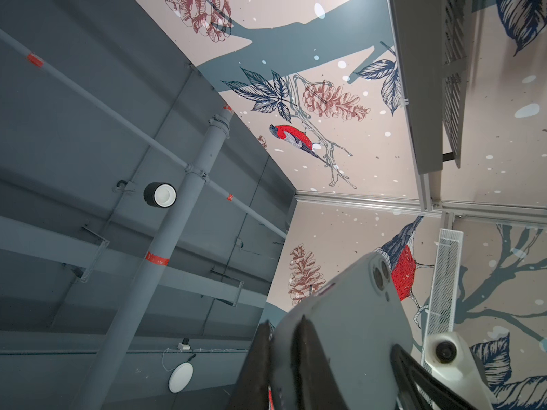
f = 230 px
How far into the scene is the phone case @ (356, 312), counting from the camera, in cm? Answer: 13.6
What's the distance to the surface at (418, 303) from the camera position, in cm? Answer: 67.6
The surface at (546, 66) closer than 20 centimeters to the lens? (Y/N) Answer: N
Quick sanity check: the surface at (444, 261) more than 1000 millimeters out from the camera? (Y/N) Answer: N
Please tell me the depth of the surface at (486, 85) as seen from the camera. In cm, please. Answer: 38.9
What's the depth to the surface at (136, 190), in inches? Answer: 95.8
